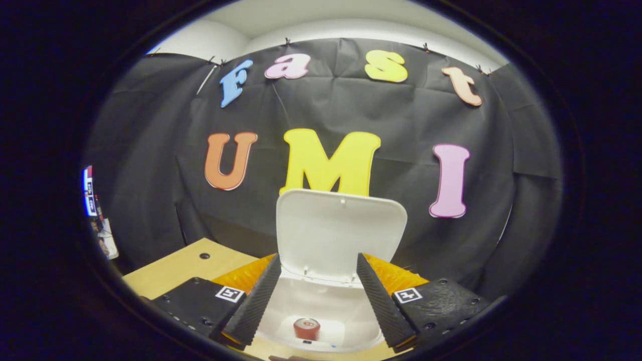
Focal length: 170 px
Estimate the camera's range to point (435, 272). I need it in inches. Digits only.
19.5
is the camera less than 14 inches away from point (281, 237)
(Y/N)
Y
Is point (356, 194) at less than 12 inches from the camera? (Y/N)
N
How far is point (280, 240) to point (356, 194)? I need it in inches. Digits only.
14.4
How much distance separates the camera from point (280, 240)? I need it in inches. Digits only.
9.7
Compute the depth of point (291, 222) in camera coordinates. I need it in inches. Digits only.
9.1
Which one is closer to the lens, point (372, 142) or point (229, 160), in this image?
point (372, 142)
